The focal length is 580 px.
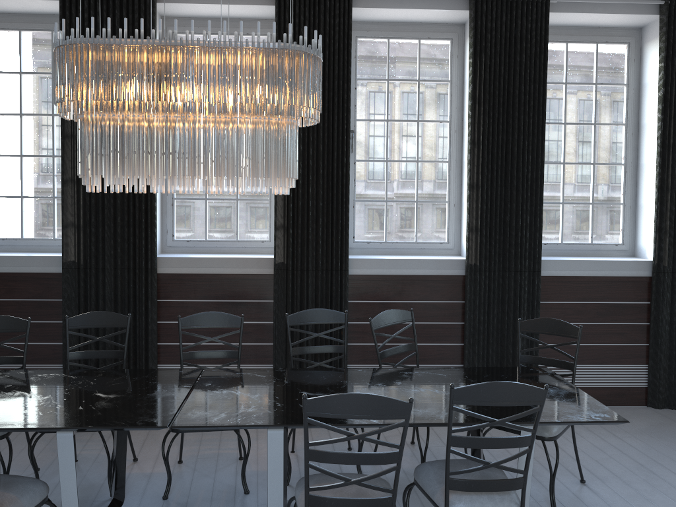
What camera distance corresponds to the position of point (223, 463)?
3.70 meters

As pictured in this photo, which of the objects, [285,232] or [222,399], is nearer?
[222,399]

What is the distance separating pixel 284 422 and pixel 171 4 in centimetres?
351

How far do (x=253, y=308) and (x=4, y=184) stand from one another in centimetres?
238

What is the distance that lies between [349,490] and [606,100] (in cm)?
417

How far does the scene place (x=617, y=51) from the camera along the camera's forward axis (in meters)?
5.08

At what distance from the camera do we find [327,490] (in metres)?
2.38

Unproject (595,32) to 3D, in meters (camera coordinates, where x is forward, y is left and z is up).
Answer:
(5.05, -2.22, 1.71)

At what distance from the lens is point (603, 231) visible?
514 centimetres

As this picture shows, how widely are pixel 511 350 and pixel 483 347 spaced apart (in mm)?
218

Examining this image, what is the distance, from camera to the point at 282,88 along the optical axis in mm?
2682

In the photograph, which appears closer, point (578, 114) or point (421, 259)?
point (421, 259)

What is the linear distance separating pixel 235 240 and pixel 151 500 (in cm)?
227

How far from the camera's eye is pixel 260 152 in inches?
107

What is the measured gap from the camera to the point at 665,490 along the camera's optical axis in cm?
339

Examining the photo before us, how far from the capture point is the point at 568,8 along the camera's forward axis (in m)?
4.69

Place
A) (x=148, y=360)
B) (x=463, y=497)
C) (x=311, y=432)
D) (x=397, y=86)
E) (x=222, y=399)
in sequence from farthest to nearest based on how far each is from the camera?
(x=397, y=86), (x=148, y=360), (x=311, y=432), (x=222, y=399), (x=463, y=497)

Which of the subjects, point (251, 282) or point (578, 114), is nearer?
point (251, 282)

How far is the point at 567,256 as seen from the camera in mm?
5116

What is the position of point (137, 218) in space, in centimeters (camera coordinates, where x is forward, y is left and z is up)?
(454, 156, 9)

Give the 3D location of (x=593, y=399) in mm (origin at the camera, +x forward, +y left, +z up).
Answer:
(2871, -1252, -830)

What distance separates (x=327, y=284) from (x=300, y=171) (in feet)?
3.01

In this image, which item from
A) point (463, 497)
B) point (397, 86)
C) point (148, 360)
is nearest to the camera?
point (463, 497)
